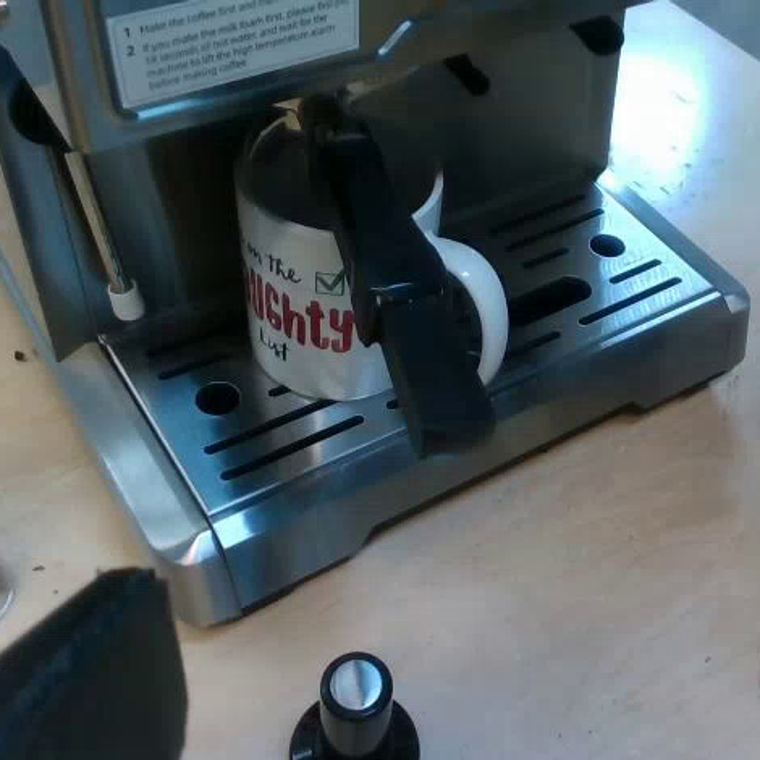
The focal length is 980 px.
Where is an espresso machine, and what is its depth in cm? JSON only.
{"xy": [107, 112], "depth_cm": 24.5}
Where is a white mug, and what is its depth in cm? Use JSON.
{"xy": [309, 351], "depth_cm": 40.2}
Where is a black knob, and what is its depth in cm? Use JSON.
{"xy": [356, 731], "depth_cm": 33.4}
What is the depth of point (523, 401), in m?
0.44
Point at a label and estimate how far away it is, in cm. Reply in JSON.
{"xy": [177, 49], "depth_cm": 24.5}
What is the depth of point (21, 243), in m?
0.39
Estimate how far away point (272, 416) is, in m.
0.42
